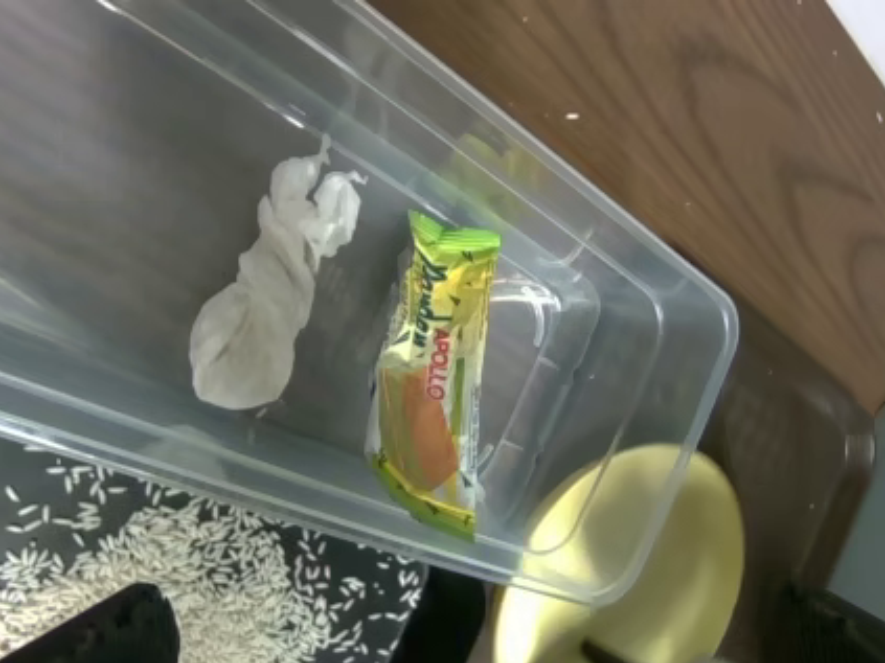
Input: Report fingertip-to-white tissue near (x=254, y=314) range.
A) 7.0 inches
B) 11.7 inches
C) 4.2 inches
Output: A
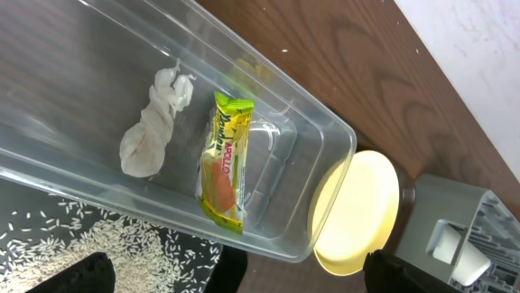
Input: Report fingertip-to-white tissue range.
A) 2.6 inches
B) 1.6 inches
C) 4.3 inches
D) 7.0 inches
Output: D
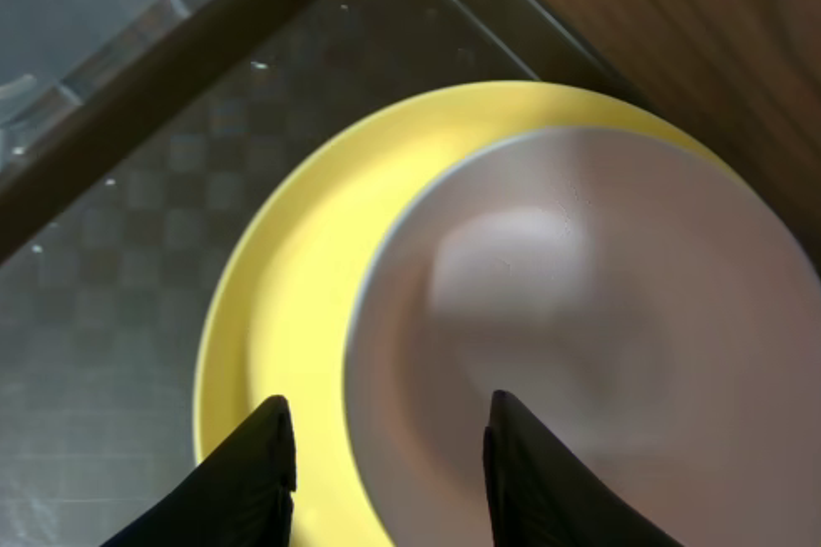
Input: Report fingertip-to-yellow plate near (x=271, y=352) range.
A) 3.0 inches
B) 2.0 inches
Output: A
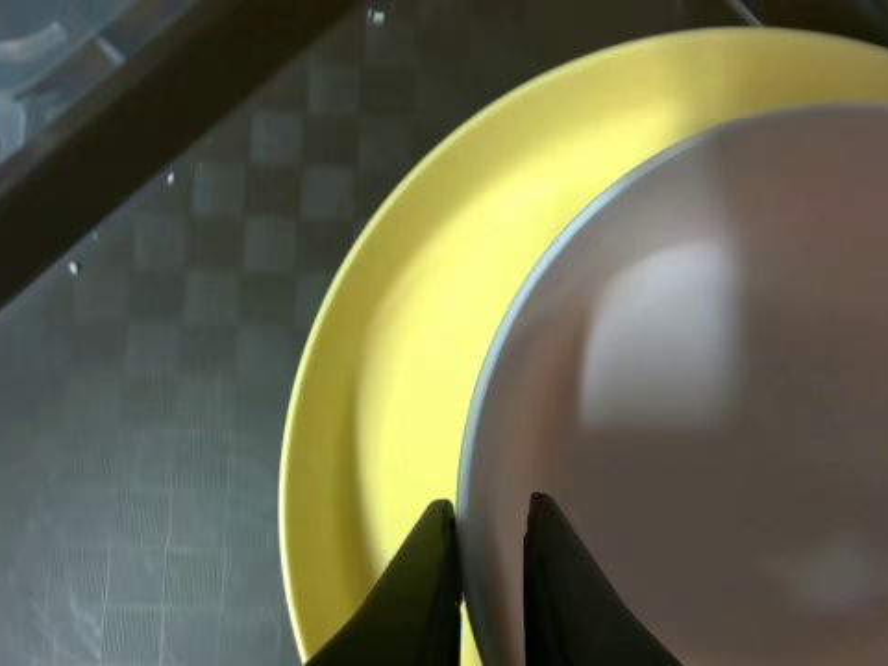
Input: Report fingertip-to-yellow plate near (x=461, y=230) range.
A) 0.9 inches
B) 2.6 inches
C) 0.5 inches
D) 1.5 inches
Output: B
